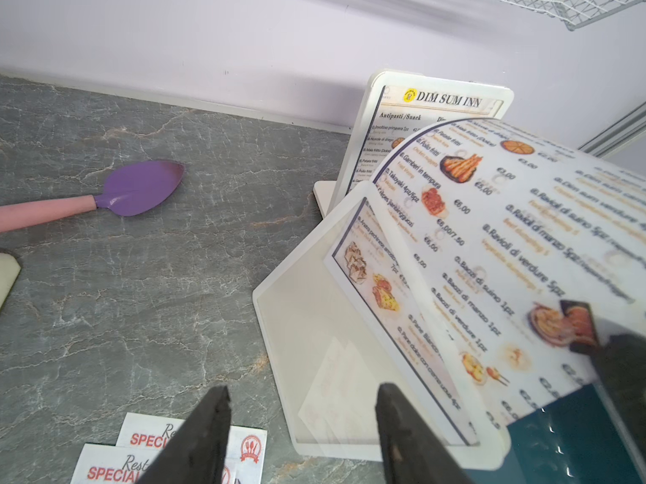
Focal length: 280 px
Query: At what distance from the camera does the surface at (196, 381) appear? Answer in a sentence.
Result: Seen from the camera, the surface at (196, 381) lies at a depth of 29.4 centimetres.
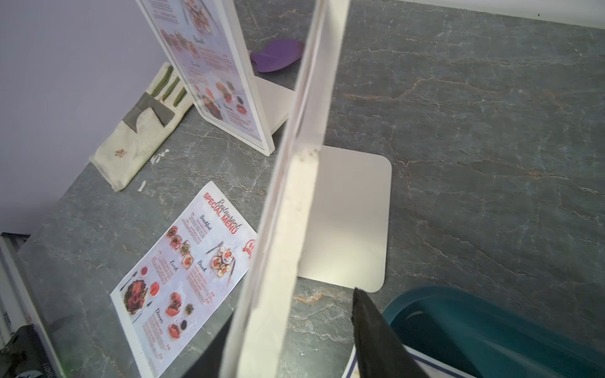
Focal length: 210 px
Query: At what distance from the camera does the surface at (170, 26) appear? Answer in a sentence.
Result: Seen from the camera, the surface at (170, 26) lies at a depth of 23.4 centimetres.
